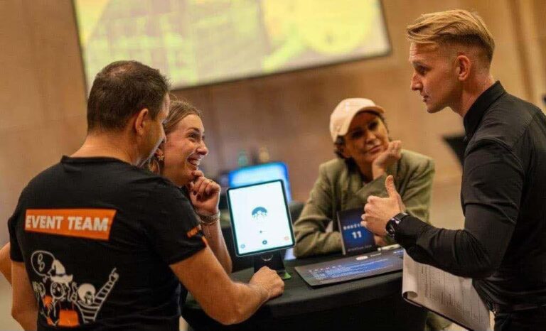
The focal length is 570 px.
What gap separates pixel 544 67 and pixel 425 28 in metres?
6.00

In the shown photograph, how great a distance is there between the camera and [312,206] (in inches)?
91.2

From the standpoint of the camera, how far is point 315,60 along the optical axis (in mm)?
6219

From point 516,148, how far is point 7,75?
6.05 metres

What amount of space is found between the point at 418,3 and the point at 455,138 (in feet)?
6.68

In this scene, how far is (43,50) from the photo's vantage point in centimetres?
623

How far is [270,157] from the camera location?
6523 mm

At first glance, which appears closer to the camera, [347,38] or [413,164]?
[413,164]

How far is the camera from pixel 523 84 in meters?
6.77

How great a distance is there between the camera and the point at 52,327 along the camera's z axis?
4.36 feet

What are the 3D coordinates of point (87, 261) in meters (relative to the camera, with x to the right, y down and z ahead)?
(-0.42, 0.21, 1.27)

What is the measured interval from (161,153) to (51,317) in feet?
2.11

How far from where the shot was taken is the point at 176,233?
4.13 feet

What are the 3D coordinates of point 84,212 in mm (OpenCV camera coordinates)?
(-423, 106, 1268)

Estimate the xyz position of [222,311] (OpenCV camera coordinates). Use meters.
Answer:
(-0.12, 0.34, 1.33)

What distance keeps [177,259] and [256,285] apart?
322 mm

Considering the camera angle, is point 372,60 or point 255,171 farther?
point 372,60

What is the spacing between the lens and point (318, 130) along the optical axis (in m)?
6.57

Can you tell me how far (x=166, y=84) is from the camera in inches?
57.6

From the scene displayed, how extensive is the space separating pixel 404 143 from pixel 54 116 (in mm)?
4020

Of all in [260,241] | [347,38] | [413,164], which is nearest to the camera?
[260,241]

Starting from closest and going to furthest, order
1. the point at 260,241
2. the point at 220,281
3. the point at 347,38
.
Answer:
the point at 220,281 < the point at 260,241 < the point at 347,38
